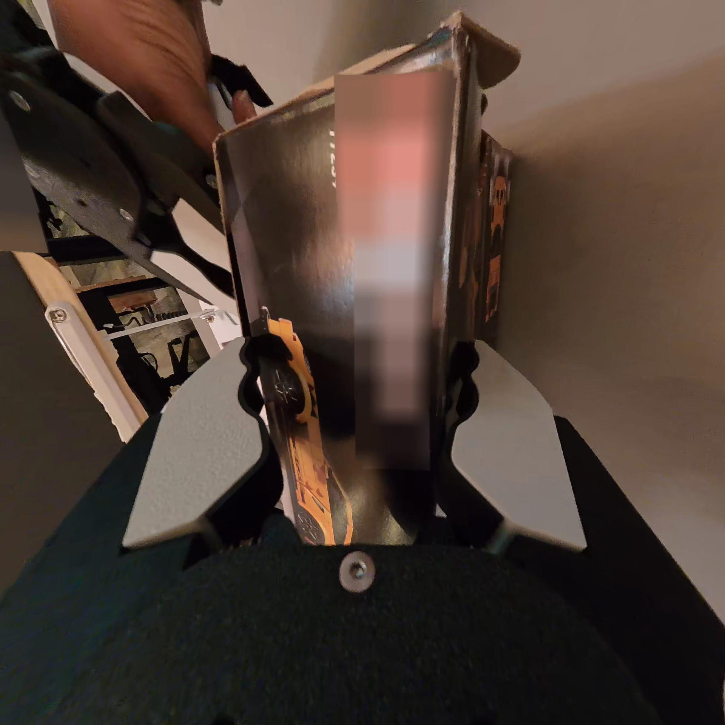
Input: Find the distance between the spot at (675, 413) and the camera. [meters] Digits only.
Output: 0.167
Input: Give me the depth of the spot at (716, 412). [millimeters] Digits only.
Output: 157
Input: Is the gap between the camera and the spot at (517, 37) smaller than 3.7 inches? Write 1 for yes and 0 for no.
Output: 0
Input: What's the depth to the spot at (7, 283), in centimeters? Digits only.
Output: 24.7
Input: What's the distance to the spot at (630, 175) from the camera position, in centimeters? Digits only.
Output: 14.3
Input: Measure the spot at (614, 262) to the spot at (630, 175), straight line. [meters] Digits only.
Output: 0.039
